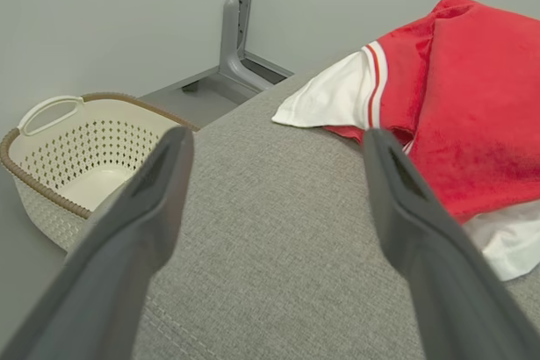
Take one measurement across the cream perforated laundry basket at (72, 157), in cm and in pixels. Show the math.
True span ~ 23.9 cm
Edges: (24, 204), (135, 99)
Span in pixels = sqrt((135 - 24)**2 + (204 - 99)**2) = 153 px
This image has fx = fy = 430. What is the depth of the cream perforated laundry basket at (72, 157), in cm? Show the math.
Depth = focal length * true span / span in pixels = 430 * 23.9 / 153 = 67.2 cm
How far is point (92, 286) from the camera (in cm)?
6.5
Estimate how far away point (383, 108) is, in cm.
32.4
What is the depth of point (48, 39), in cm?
65.3
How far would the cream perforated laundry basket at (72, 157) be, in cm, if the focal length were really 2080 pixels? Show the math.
Depth = focal length * true span / span in pixels = 2080 * 23.9 / 153 = 324.9 cm
